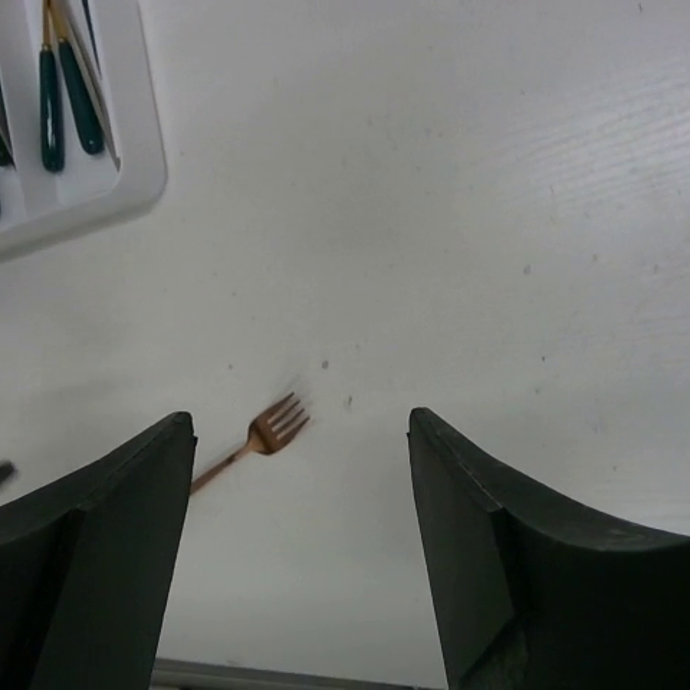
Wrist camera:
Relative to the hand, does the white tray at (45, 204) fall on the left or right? Left.
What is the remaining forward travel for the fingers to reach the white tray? Approx. 10.7 in.
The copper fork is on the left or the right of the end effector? Left.
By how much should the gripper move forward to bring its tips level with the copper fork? Approx. 4.7 in.
